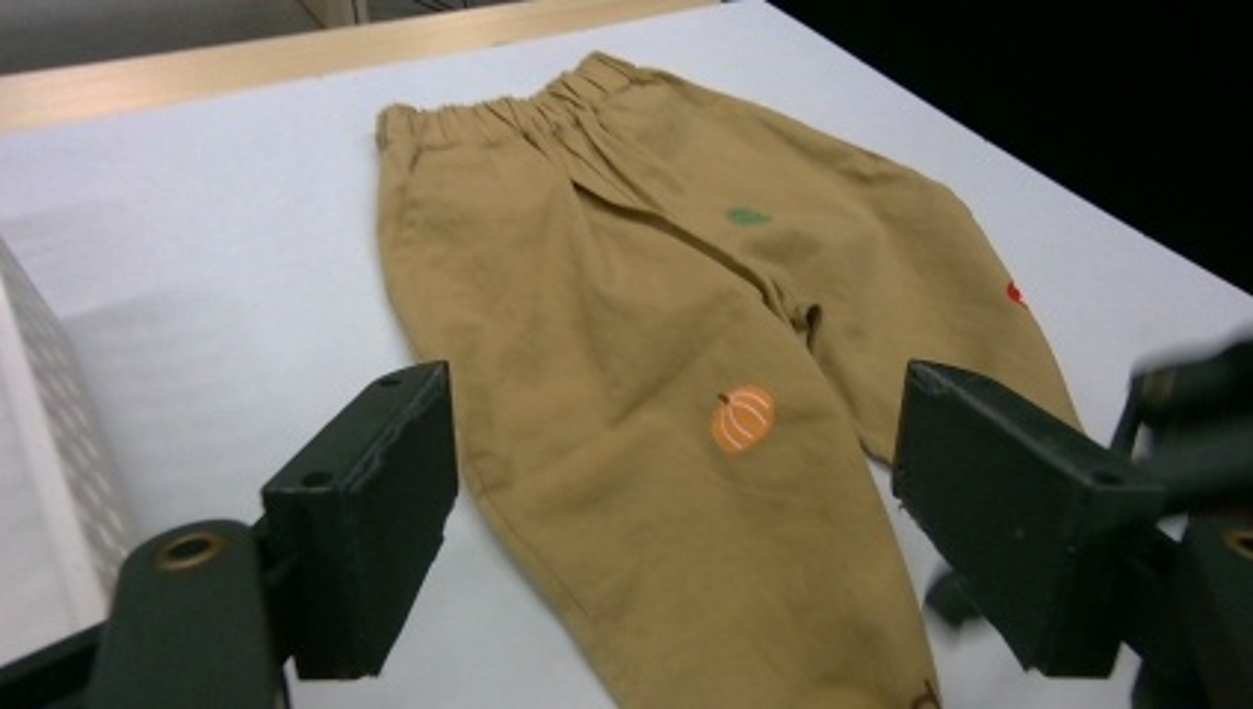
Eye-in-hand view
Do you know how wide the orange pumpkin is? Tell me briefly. 0.024 m wide.
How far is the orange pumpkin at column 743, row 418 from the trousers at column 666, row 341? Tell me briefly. Approximately 0.047 m.
